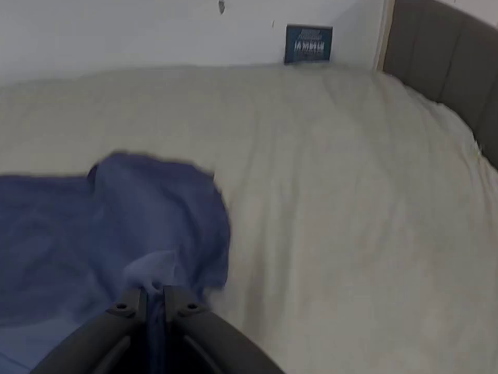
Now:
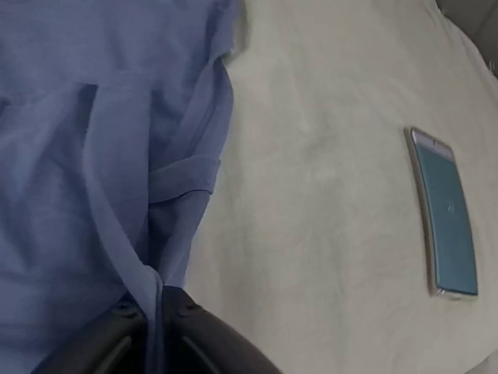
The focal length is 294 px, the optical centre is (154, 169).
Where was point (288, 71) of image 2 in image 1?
out of view
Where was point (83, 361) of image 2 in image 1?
on the gripper
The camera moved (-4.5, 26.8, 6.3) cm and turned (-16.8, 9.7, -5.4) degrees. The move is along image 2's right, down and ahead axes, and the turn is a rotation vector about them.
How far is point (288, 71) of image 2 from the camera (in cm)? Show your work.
Same point in image 1: out of view, so can't triangulate
Depth ≈ 22.9 cm
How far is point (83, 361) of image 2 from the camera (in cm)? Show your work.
Same point in image 1: it moves with the camera, so can't triangulate
Depth ≈ 6.2 cm
